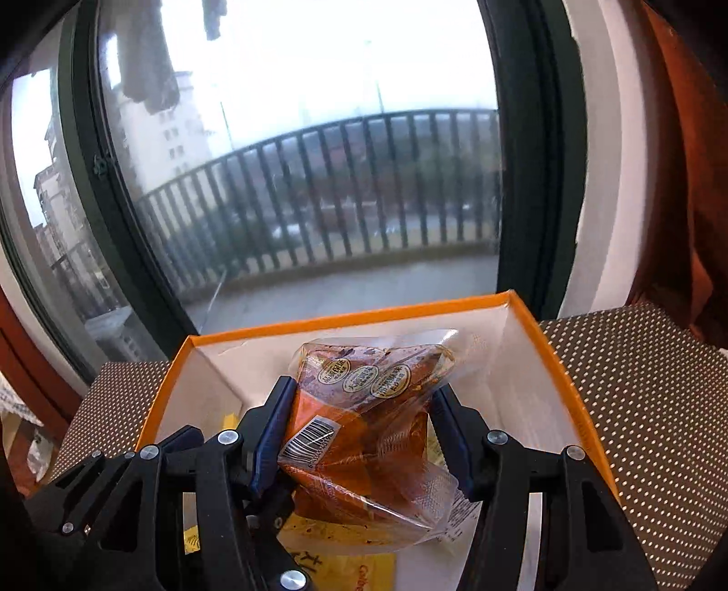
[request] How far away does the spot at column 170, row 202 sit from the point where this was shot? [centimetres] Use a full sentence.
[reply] As far as I can tell, the spot at column 170, row 202 is 41.2 cm from the camera.
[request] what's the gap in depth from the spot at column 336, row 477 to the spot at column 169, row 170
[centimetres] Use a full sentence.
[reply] The front-to-back separation from the spot at column 336, row 477 back to the spot at column 169, row 170 is 28.8 cm.
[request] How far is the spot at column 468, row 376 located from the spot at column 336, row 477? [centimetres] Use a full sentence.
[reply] The vector from the spot at column 468, row 376 to the spot at column 336, row 477 has a length of 21.3 cm.
